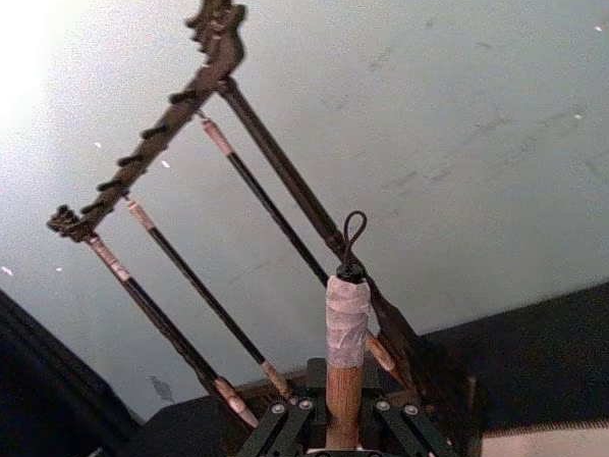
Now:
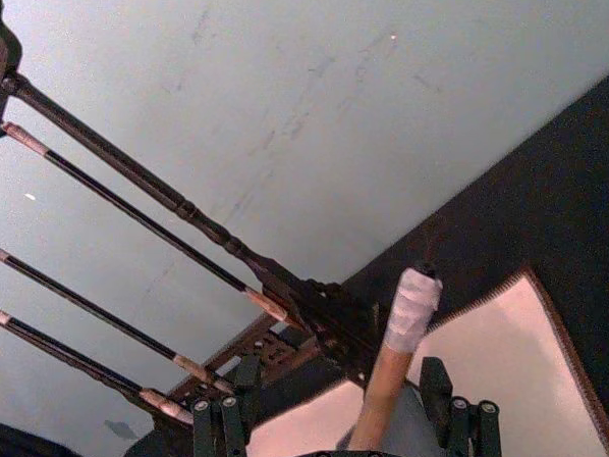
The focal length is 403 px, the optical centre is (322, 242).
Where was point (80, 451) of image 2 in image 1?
[121, 394]
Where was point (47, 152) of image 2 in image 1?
[231, 153]
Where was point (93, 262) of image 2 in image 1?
[197, 237]
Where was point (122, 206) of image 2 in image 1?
[278, 220]
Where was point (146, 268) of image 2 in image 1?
[242, 258]
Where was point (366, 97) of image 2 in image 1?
[524, 166]
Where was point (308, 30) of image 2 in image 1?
[489, 87]
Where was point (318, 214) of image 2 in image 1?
[429, 262]
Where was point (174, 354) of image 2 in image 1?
[262, 359]
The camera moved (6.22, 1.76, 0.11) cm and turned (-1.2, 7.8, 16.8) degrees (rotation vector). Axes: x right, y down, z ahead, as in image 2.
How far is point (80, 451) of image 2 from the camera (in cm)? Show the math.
Same point in image 1: (121, 394)
Lens distortion: small
With the camera's turn undone = (121, 394) rotated by (1.2, -7.8, -16.8) degrees = (107, 458)
Shift in x = 107 - 80 = 27 px
Pixels from centre = 107 - 322 = -215 px
Depth = (focal length * move right - pixels from centre * move ahead) / shift = (403 * 6.22 - (-215) * 0.11) / 27 = (2506.66 - (-23.65)) / 27 = 2530.31 / 27 = 93.7 cm
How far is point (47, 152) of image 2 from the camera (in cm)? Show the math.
Same point in image 1: (231, 153)
Lens distortion: small
With the camera's turn undone = (231, 153) rotated by (1.2, -7.8, -16.8) degrees = (147, 180)
Shift in x = 147 - 47 = 100 px
Pixels from centre = 147 - 322 = -175 px
Depth = (focal length * move right - pixels from centre * move ahead) / shift = (403 * 6.22 - (-175) * 0.11) / 100 = (2506.66 - (-19.25)) / 100 = 2525.91 / 100 = 25.3 cm
